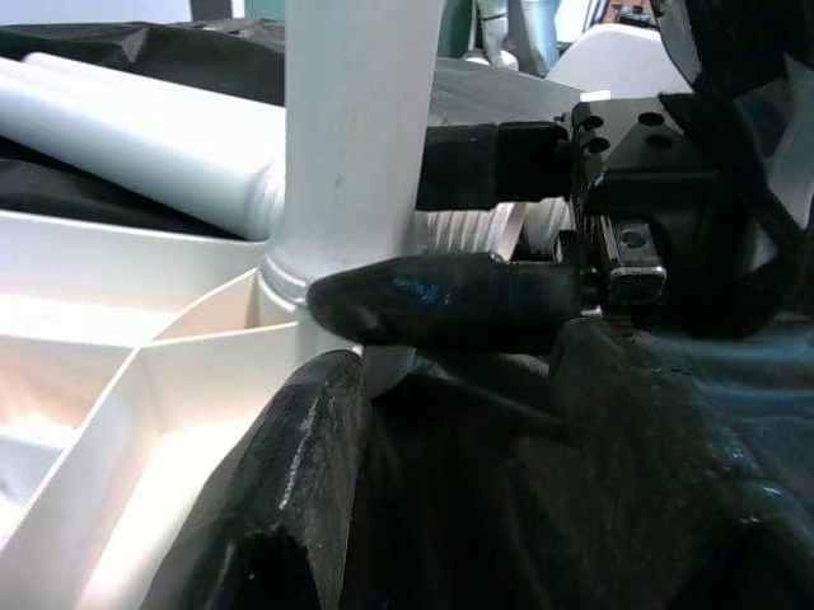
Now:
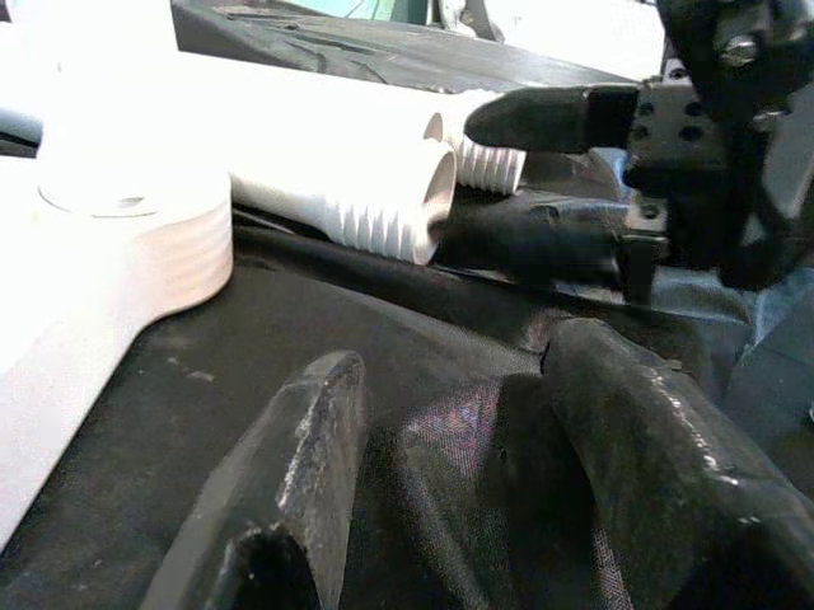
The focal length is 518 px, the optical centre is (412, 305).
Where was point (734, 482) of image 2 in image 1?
on the gripper
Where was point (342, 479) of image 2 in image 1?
on the gripper
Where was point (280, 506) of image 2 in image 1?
on the gripper
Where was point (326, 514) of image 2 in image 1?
on the gripper
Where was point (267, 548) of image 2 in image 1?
on the gripper
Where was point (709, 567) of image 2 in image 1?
on the gripper
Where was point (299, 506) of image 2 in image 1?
on the gripper
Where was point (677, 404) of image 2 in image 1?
on the gripper
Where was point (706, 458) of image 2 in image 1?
on the gripper
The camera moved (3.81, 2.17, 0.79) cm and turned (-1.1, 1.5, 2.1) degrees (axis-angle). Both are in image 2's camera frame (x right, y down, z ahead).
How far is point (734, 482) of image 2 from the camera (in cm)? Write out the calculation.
Same point in image 1: it moves with the camera, so can't triangulate
Depth by eye: about 5.7 cm
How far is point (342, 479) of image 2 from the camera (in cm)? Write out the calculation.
Same point in image 1: it moves with the camera, so can't triangulate
Depth by eye: about 7.7 cm
